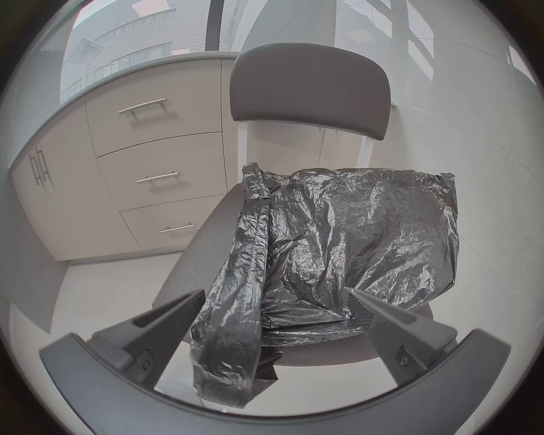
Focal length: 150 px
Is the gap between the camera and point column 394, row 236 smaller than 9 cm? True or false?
False
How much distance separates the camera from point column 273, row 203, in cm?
About 19.2 cm
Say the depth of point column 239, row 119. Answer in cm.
About 30.9 cm
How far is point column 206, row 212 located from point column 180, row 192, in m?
About 0.133 m
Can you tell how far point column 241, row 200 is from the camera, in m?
About 0.302 m
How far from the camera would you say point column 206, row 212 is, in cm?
About 55.3 cm
